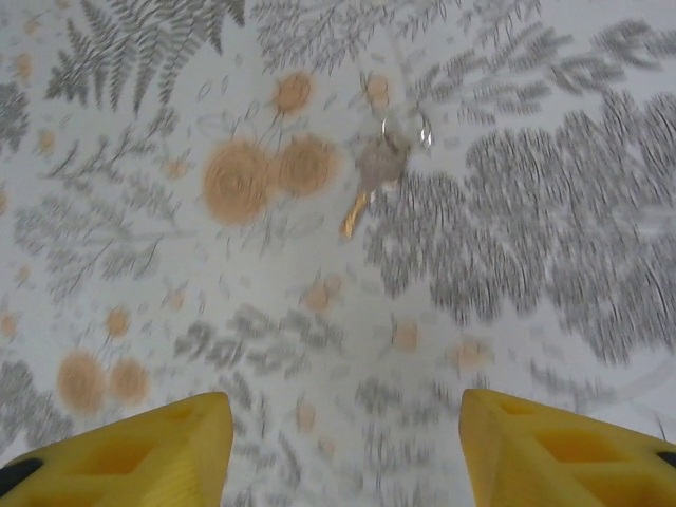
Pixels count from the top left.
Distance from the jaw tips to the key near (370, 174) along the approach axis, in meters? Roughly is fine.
0.13 meters.
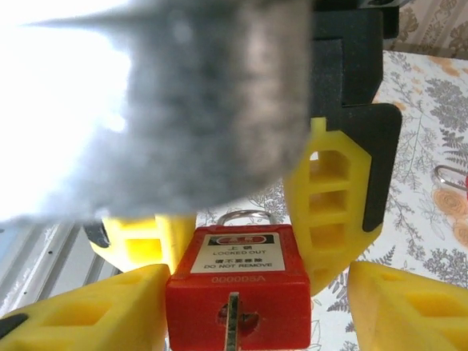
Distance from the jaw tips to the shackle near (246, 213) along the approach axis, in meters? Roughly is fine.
0.18 meters.
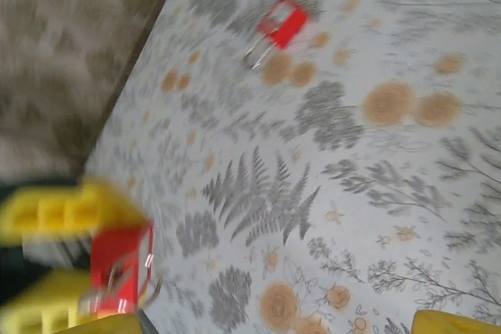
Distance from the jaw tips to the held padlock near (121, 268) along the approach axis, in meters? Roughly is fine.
0.06 meters.
